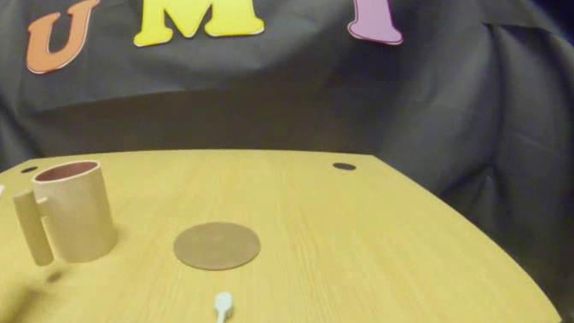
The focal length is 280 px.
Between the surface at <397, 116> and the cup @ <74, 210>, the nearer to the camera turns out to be the cup @ <74, 210>.
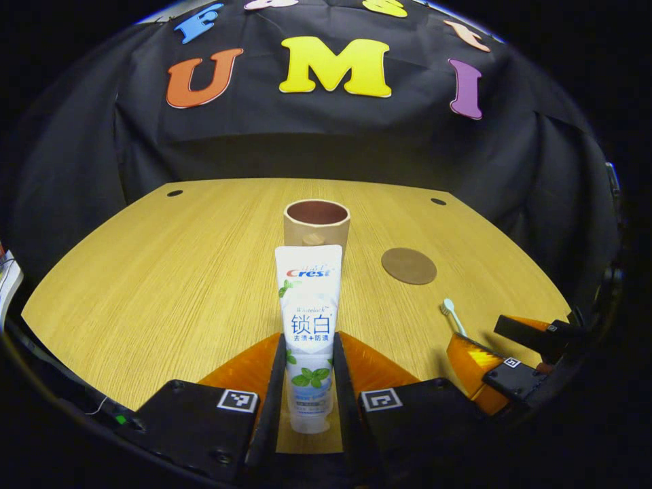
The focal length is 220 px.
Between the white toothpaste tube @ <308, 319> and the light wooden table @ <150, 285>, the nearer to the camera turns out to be the white toothpaste tube.
